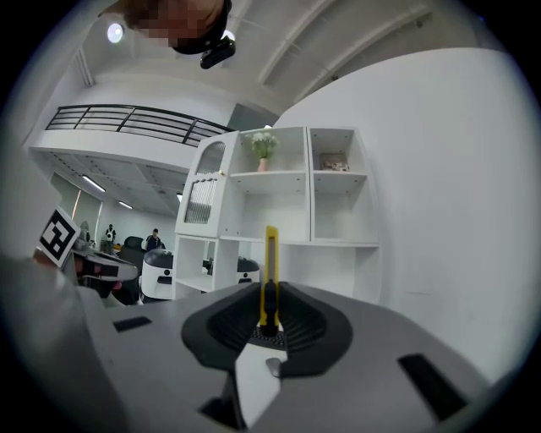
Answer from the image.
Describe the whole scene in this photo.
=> A dark gripper holds a slim yellow object upright in front of a white shelving unit with a potted plant and a small framed item on it. The wide-angle view shows a bright indoor space with white walls, a high ceiling and a balcony with a dark railing. People and equipment can be seen in the background on the left.
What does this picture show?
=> It shows a wide-angle gripper view of a yellow tool held up before a white shelving unit in a large, bright room.
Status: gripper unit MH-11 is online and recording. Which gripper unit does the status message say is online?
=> Unit MH-11
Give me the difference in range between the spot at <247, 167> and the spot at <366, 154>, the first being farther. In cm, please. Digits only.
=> 29.8
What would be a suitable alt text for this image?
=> Fisheye view of a gripper holding a slim yellow tool in front of white shelves.
